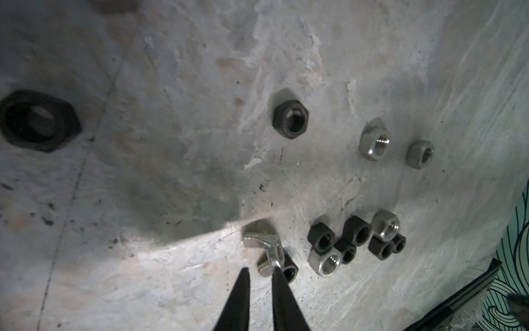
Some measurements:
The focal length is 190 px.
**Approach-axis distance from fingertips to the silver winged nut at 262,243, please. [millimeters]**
23 mm

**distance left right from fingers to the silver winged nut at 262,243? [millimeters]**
2 mm to the right

